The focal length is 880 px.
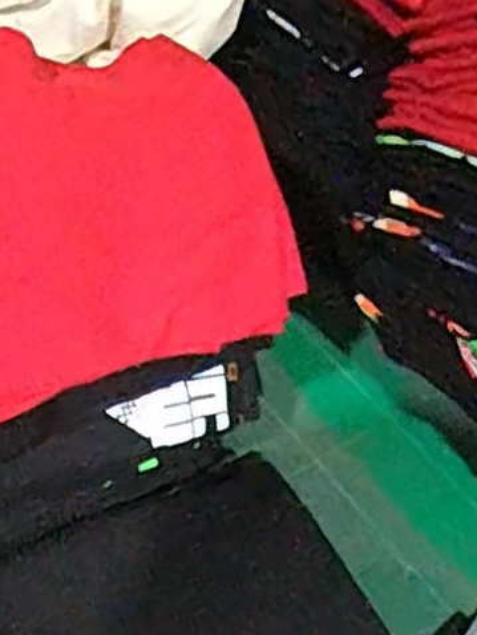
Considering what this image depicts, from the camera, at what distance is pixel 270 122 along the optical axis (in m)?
0.83

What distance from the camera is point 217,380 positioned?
0.58 m

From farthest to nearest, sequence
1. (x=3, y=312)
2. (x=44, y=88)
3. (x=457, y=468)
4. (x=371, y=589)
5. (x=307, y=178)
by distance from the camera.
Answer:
(x=307, y=178) > (x=457, y=468) > (x=371, y=589) > (x=44, y=88) > (x=3, y=312)

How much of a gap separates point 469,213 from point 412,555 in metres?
0.27

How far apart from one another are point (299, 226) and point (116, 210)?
411mm

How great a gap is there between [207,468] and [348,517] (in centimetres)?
12.7

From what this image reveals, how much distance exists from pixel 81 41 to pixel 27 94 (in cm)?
31.2

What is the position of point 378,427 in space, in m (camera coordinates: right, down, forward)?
(0.119, 0.095, 0.768)

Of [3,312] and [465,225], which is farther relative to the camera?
[465,225]

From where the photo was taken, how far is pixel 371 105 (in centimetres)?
76.1

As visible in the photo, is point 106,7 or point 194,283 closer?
point 194,283

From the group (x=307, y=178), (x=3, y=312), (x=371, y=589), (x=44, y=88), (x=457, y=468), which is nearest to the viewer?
(x=3, y=312)

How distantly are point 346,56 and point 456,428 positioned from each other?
13.05 inches

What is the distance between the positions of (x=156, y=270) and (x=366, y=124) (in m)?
0.37

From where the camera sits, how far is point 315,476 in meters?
0.72

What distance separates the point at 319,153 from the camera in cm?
81.2

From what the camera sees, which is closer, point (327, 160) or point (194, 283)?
point (194, 283)

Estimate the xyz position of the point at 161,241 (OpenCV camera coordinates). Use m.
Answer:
(-0.041, -0.040, 0.470)

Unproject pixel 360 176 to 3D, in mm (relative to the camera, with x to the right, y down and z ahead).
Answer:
(106, -123, 795)

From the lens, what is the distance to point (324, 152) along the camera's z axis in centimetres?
80.8

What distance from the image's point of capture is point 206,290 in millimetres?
482

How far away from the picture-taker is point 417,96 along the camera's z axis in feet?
2.36

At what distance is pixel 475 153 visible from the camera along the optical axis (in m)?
0.69
